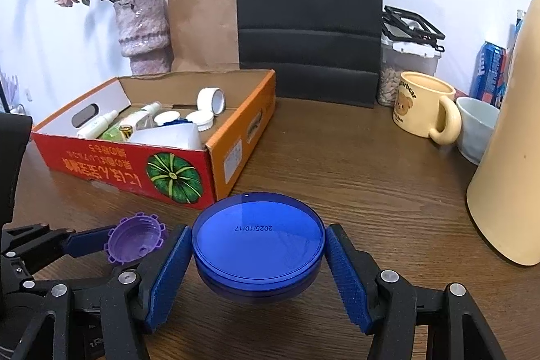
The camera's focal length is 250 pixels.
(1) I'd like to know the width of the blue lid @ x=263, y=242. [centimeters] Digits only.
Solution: 6.1
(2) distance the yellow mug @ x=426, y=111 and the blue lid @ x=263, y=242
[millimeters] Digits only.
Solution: 317
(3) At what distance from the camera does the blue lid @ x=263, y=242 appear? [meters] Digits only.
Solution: 0.111
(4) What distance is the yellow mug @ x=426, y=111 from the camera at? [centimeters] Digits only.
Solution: 29.3
